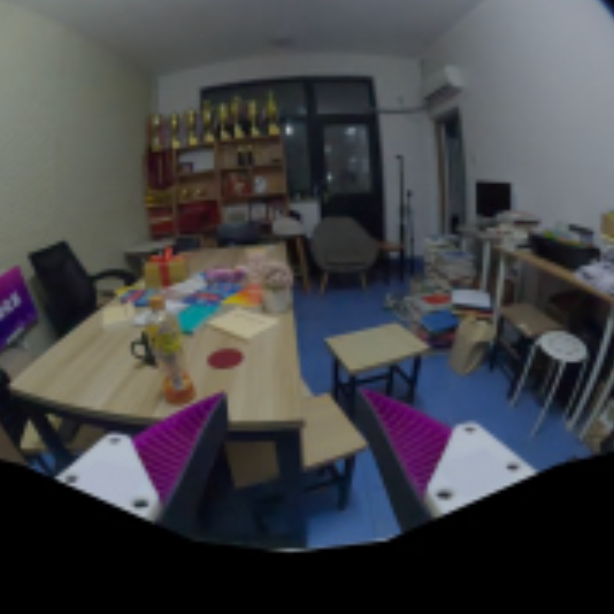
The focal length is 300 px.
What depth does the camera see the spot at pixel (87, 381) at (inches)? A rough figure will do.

23 inches.

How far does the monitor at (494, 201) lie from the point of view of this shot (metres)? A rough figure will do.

2.26 metres.

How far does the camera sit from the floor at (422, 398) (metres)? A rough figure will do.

1.63 metres.

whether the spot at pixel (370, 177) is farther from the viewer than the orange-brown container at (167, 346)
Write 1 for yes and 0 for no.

1

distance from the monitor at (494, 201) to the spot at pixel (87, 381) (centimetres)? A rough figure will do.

305 centimetres.

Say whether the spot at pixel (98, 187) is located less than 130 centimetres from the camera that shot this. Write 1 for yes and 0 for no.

0

